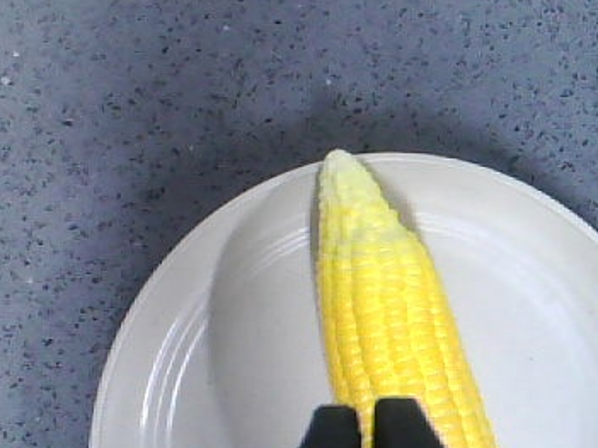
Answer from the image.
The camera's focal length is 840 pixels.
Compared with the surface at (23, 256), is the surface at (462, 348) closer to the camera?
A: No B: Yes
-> B
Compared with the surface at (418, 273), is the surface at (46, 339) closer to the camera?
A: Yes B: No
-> B
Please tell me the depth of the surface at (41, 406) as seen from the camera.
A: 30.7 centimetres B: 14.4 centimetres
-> A
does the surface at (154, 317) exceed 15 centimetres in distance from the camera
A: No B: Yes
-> B
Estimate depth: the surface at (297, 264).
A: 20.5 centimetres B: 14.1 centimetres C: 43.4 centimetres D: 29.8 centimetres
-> D
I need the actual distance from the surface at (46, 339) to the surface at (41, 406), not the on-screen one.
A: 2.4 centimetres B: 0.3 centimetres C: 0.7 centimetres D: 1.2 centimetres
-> A
